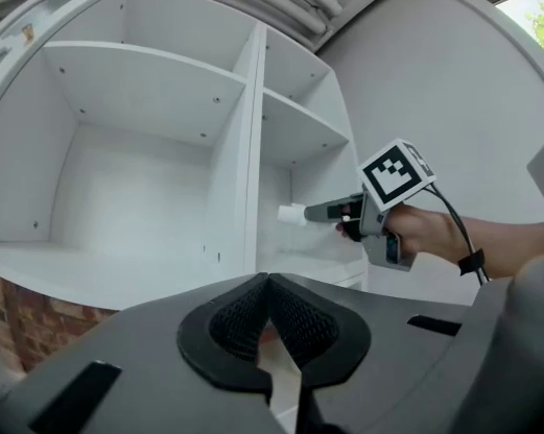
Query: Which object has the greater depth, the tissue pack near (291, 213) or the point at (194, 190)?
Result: point at (194, 190)
